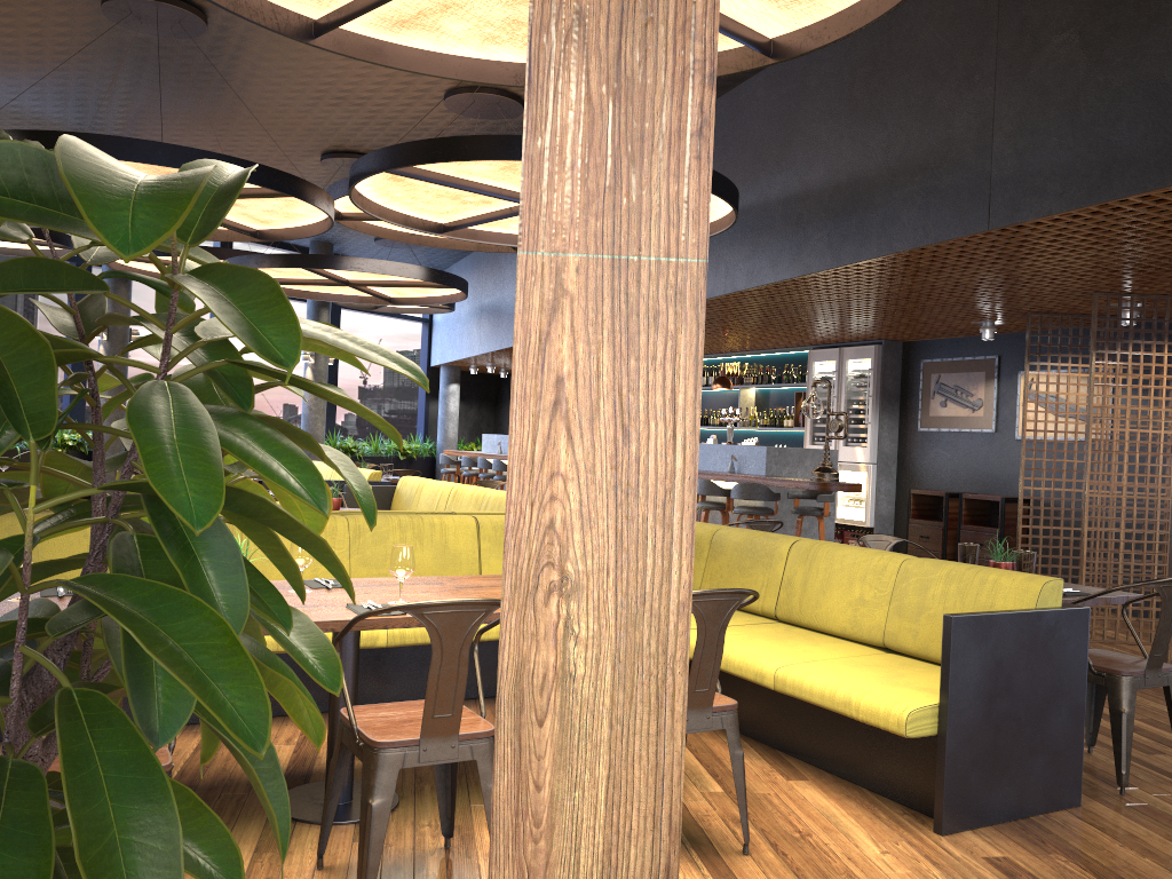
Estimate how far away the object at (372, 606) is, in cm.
346.6
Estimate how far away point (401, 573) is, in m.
3.581
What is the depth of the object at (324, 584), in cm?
395.5
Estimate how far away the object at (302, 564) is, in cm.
379.1
